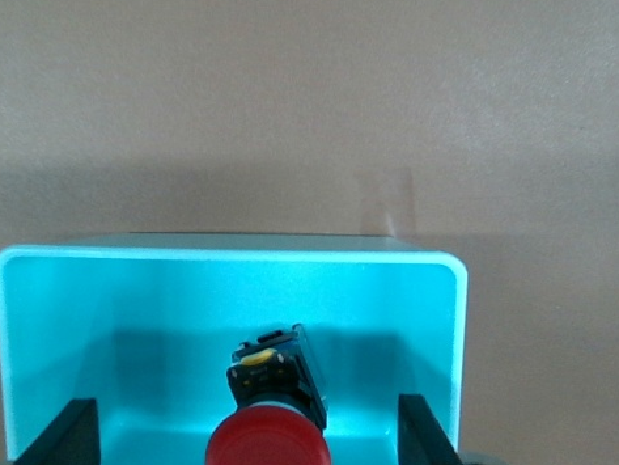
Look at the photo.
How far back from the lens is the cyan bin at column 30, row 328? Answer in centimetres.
Approximately 16.3 cm
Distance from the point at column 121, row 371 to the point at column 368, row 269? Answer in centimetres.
Approximately 12.0 cm
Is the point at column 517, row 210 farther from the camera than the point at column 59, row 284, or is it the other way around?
The point at column 517, row 210
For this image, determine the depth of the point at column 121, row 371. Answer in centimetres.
Approximately 22.7 cm
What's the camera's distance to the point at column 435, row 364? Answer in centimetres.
Approximately 17.3 cm
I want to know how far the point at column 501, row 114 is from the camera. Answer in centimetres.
Approximately 21.2 cm
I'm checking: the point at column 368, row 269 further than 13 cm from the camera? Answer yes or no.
Yes
